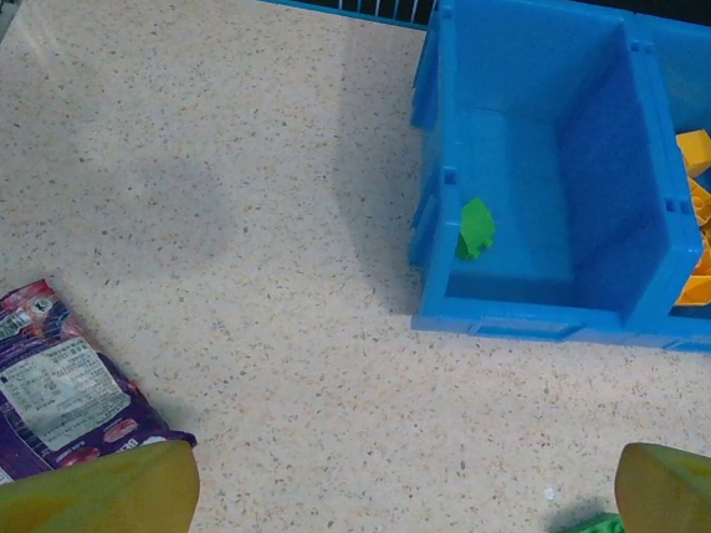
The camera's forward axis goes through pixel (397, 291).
vector from the fingertips to the purple packet, camera axes (x forward, y left, z up), in metres?
(0.189, 0.194, -0.035)

